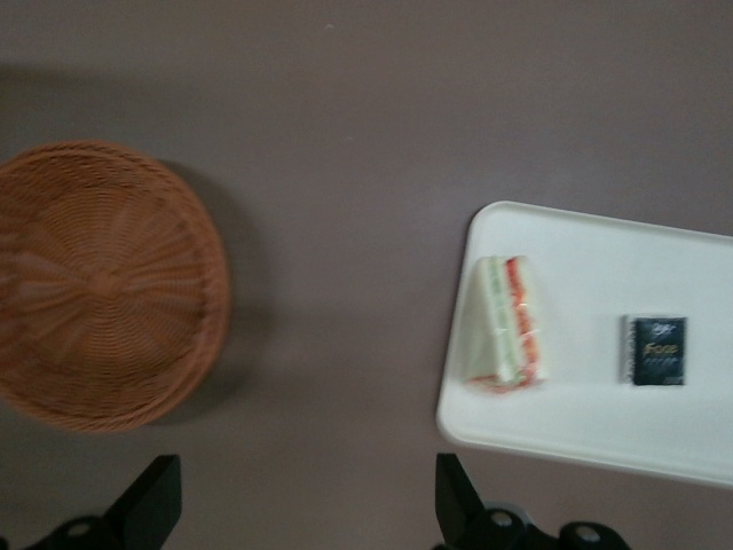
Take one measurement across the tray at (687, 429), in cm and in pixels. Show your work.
Physical span: about 26.5 cm
Opposite edges: (582, 462), (621, 220)
Apparent span = sqrt((621 - 582)^2 + (462 - 220)^2) = 245 px
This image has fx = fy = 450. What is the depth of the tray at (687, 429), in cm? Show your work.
Distance from the camera = focal length * physical span / apparent span = 450 * 26.5 / 245 = 48.7 cm
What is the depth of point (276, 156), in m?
0.481
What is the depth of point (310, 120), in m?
0.479
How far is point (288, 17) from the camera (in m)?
0.477
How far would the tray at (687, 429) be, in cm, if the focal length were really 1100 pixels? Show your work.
Distance from the camera = focal length * physical span / apparent span = 1100 * 26.5 / 245 = 119.0 cm
